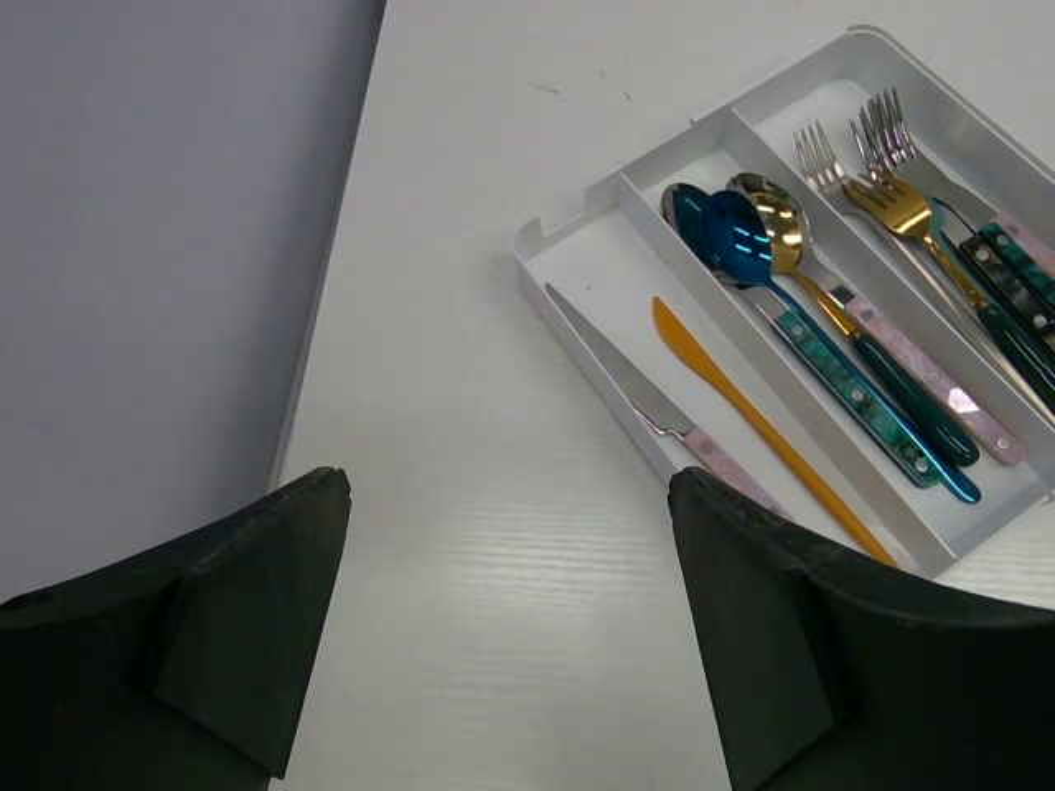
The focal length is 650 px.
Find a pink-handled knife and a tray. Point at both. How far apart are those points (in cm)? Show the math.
Pink-handled knife: at (656, 411), depth ≈ 34.7 cm
Tray: at (614, 256), depth ≈ 38.3 cm
Gap across the image ≈ 9.3 cm
Depth gap = 38.3 − 34.7 = 3.6 cm
Straight-line distance = √(gap across the image² + depth gap²) = √(9.3² + 3.6²) = 10.0 cm
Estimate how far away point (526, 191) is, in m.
0.41
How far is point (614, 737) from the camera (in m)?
0.30
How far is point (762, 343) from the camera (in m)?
0.33
